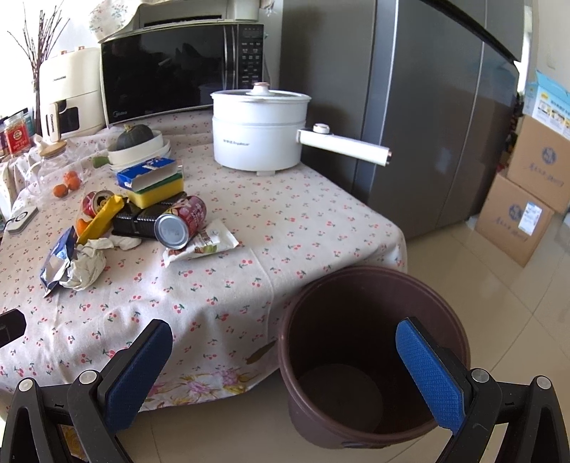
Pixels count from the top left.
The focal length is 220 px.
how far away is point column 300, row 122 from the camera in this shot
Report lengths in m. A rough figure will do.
0.54

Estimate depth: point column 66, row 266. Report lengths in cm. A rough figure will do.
24

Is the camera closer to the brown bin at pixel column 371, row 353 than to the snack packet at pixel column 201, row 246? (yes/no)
No.

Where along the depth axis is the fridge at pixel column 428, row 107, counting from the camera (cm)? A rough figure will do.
55

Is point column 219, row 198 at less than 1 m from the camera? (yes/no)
Yes.

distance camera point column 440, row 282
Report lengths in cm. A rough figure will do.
72

